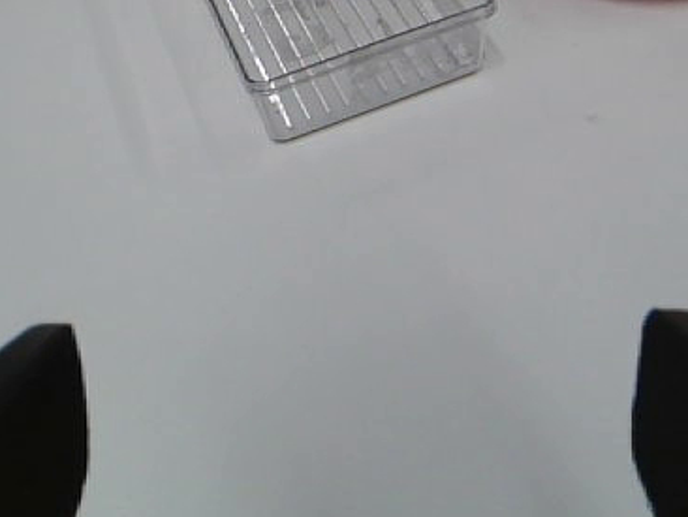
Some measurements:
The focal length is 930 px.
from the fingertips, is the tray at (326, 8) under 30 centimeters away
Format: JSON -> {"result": false}
